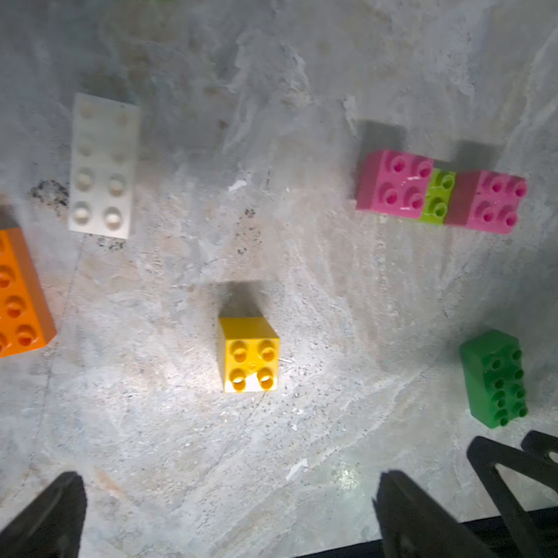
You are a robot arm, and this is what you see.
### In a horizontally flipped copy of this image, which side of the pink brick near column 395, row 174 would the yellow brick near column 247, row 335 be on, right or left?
right

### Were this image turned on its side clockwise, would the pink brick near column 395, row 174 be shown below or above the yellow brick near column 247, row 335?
below

